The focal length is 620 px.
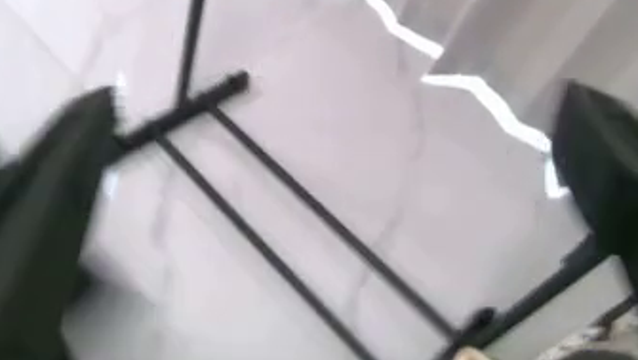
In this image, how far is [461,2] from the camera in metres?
1.548

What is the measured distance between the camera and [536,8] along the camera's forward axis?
142.8 cm

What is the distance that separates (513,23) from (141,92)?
35.25 inches

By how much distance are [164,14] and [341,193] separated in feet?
2.035

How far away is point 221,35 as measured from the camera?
1490 mm

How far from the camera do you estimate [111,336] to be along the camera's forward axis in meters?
1.043

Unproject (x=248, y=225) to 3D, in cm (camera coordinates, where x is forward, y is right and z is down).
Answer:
(122.9, -14.2, 8.9)

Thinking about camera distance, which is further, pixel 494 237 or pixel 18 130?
pixel 494 237

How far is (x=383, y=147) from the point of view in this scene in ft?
4.764

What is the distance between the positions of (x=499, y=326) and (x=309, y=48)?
871 millimetres

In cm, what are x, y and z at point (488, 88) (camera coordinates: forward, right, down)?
(162.8, 44.3, -24.2)

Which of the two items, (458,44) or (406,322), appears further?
(458,44)

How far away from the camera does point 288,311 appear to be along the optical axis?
1163 mm

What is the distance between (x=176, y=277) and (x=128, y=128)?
1.118 ft

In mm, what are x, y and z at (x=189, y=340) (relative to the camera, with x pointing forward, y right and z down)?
(1079, -225, 274)

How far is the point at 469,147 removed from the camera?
1.534m

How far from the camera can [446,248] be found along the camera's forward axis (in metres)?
1.352

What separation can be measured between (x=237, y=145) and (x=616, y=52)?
0.853 meters

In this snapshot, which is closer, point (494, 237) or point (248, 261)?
point (248, 261)

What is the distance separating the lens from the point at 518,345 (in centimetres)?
128.1

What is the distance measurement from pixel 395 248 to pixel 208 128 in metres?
0.470
